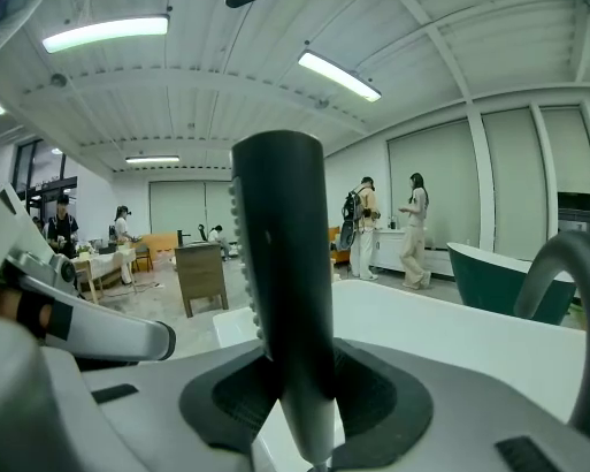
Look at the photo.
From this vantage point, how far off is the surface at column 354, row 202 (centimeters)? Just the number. 242.6
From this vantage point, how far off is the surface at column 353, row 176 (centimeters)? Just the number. 378.5
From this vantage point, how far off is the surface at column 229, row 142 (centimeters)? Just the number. 364.9
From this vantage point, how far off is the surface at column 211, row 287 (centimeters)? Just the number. 173.7
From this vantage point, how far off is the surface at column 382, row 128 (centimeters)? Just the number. 280.2
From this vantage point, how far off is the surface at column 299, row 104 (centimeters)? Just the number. 228.7
